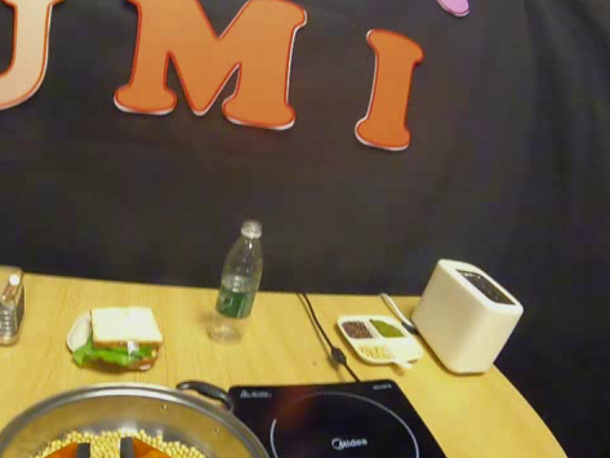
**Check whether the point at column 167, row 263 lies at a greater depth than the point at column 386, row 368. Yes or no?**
yes

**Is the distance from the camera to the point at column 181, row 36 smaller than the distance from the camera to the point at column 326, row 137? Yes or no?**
yes

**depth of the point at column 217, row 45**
about 0.655 metres

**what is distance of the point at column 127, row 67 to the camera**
about 0.621 metres

